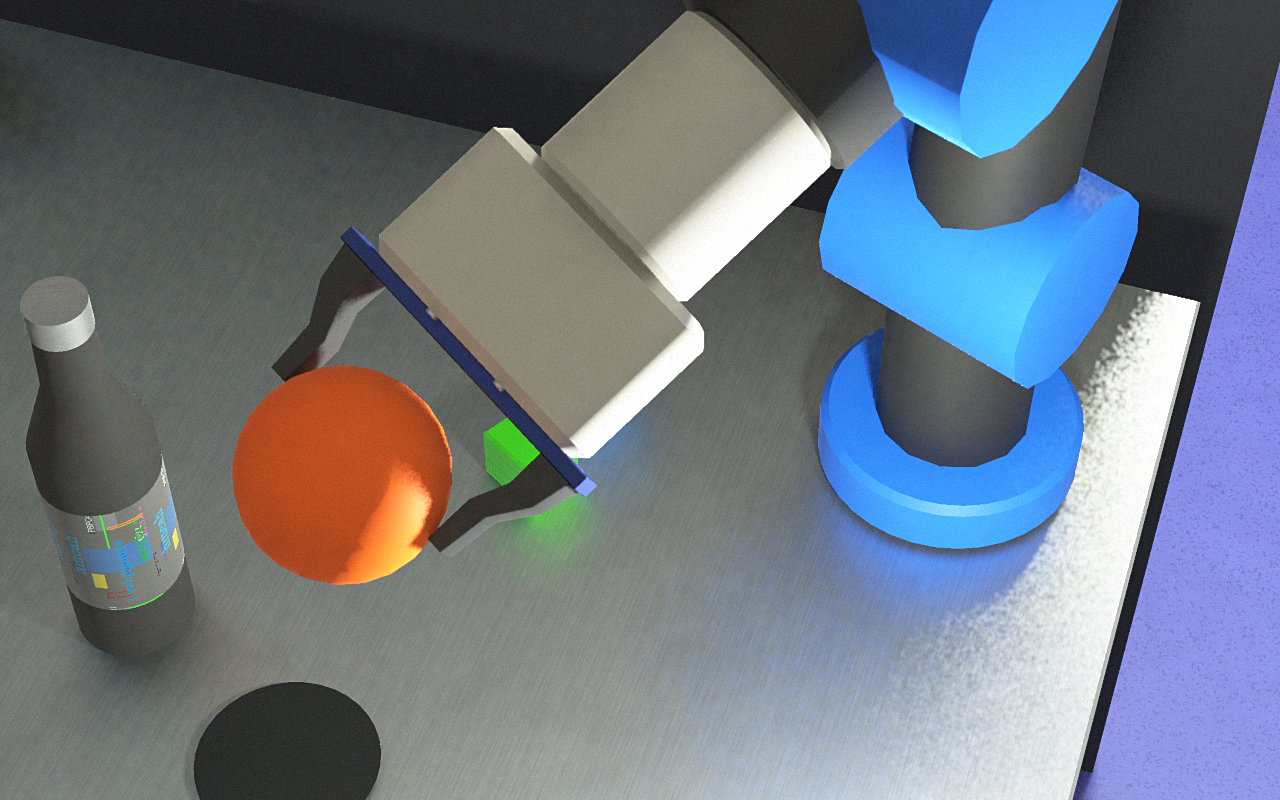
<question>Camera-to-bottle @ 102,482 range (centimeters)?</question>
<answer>113 cm</answer>
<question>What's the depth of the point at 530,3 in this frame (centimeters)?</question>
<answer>164 cm</answer>
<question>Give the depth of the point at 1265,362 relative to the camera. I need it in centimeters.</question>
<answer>239 cm</answer>
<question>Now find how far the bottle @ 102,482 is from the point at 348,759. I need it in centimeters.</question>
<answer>18 cm</answer>
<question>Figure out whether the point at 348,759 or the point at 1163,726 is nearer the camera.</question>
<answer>the point at 348,759</answer>
